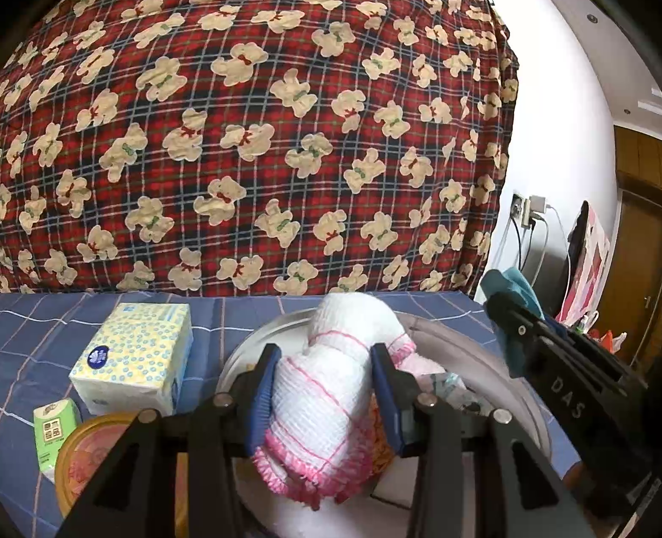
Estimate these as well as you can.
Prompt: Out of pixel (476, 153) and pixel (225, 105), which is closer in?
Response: pixel (225, 105)

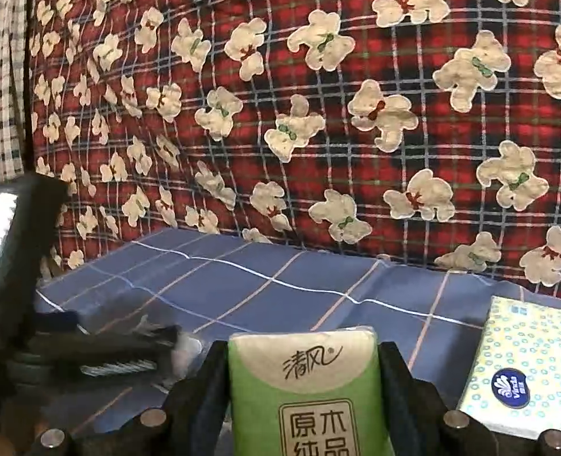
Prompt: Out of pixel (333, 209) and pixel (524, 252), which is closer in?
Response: pixel (524, 252)

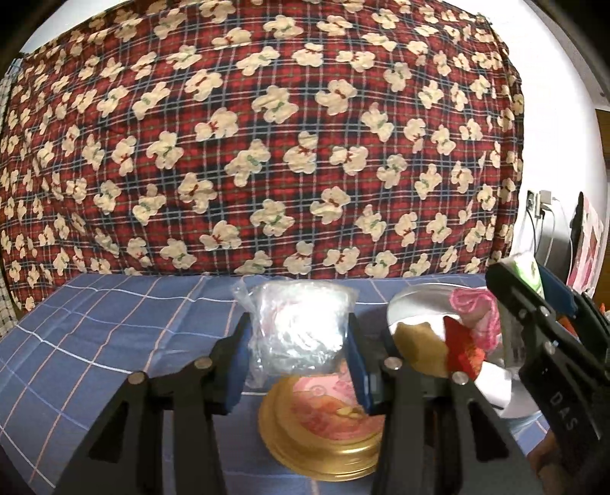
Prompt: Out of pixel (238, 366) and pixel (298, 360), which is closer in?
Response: pixel (238, 366)

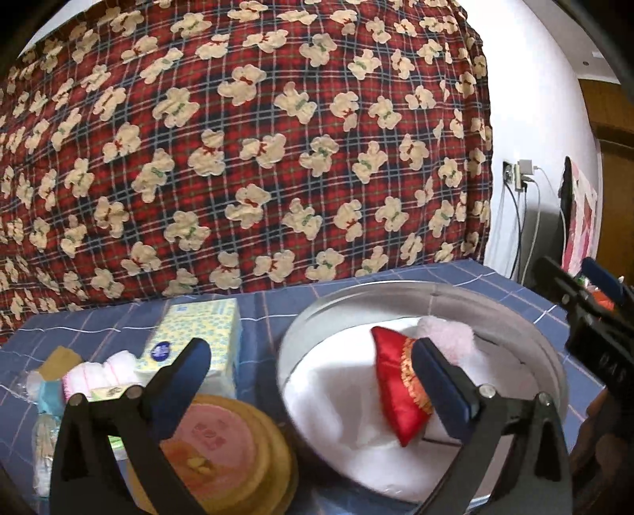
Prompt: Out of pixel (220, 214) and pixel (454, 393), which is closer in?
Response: pixel (454, 393)

